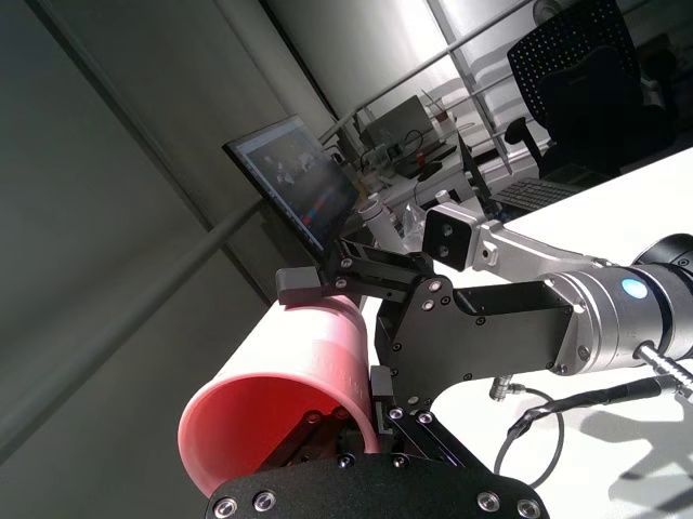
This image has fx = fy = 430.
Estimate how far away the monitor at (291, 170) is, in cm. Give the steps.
Real span ≈ 35.5 cm
Endpoints: (259, 131), (340, 228)
Span in pixels = sqrt((340 - 259)^2 + (228 - 131)^2) = 126 px
Distance = focal length * real span / span in pixels = 430 * 35.5 / 126 = 121.2 cm
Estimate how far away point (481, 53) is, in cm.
270.5
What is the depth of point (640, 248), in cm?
48.7
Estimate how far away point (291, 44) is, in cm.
298.6
